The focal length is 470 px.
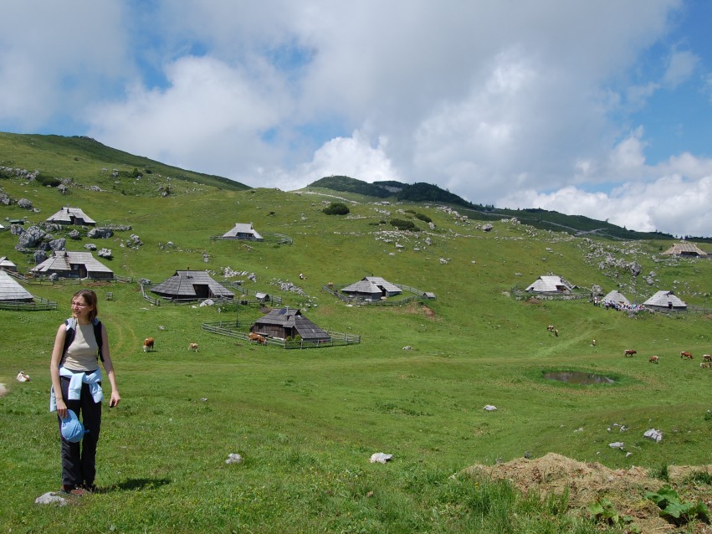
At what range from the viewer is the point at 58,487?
10924 mm

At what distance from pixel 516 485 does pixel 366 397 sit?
24761mm

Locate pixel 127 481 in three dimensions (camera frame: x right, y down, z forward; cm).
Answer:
(-542, 510, 1120)

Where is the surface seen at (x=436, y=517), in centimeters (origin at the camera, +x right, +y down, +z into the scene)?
(159, 498, 934)

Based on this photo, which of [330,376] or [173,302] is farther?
[173,302]

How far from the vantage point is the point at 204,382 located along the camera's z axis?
34503 millimetres

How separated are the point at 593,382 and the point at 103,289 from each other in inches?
2633

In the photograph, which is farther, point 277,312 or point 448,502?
point 277,312

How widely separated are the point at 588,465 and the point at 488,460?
2784 millimetres

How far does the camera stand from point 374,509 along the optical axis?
957 centimetres

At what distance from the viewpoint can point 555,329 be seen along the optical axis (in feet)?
252

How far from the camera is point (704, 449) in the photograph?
67.0ft

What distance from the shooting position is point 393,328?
71047 millimetres

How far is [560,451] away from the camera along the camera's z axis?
75.7ft

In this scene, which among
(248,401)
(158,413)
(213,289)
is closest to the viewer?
(158,413)

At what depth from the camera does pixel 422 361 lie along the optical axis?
51420 millimetres

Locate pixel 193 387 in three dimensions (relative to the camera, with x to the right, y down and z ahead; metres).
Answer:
(-10.60, 7.93, 30.83)

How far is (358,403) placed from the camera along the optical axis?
1291 inches

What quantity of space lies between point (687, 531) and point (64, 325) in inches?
493

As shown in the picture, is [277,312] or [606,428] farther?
[277,312]

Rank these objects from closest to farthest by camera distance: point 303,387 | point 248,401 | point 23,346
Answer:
1. point 248,401
2. point 303,387
3. point 23,346

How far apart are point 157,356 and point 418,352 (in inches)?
1190

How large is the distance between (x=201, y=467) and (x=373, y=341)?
1977 inches
